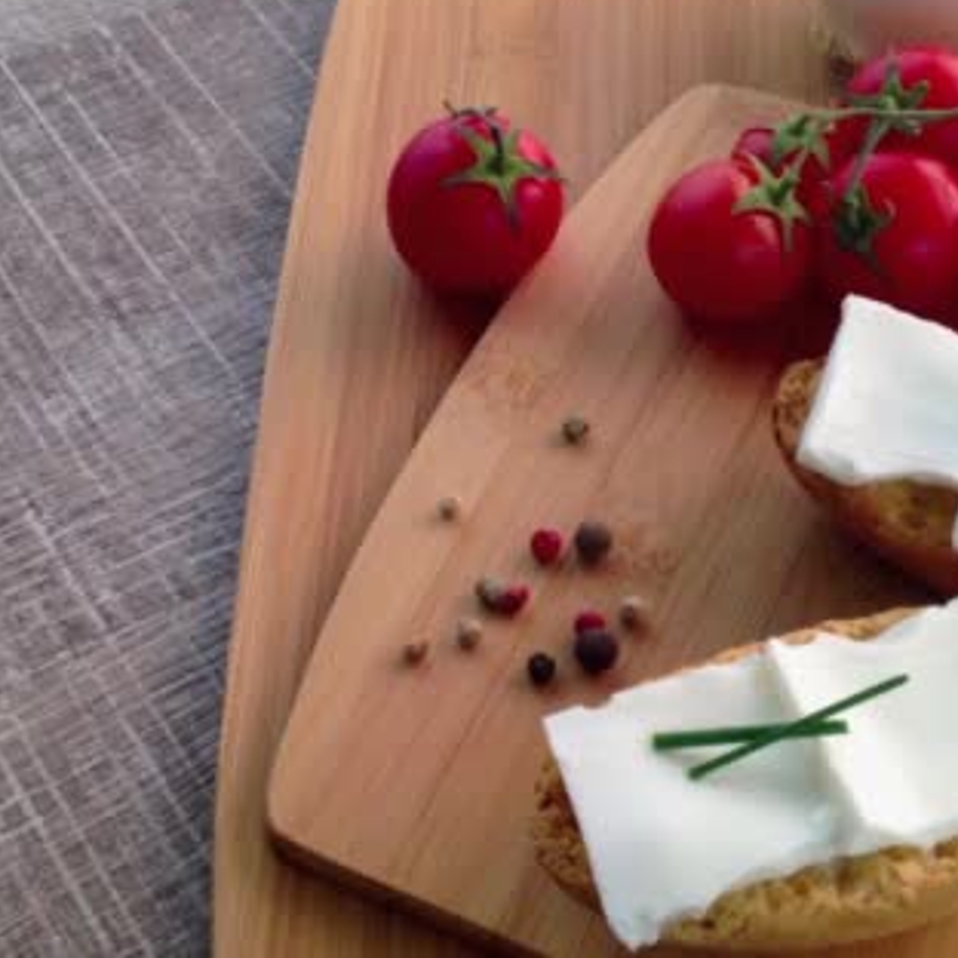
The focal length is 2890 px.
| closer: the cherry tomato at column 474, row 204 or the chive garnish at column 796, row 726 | The chive garnish. |
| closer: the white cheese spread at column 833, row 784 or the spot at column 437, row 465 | The white cheese spread at column 833, row 784. |
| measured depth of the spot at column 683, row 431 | 0.528m. |
